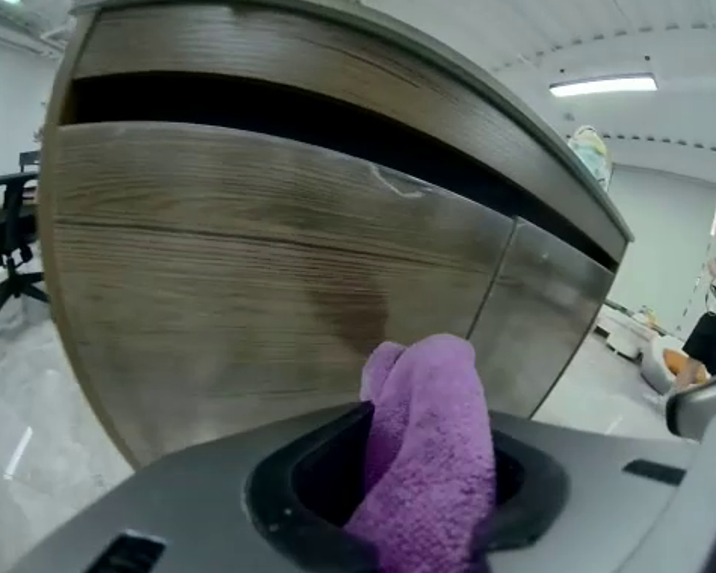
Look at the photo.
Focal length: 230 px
Can you estimate how far the point at <559, 182> is from the point at <475, 151>? In cm, please. Just the number. Answer: 12.4
Where in the image do you see any cabinet doors, and how far from the camera (in cm)? Not visible? Then just say N/A. Answer: <271, 269>, 14.6 cm
Looking at this photo, is the point at <591, 291> or the point at <502, 141> farther from where the picture was taken? Answer: point at <591, 291>
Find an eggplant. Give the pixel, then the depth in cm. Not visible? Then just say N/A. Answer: N/A
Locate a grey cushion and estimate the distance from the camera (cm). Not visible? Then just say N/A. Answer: N/A
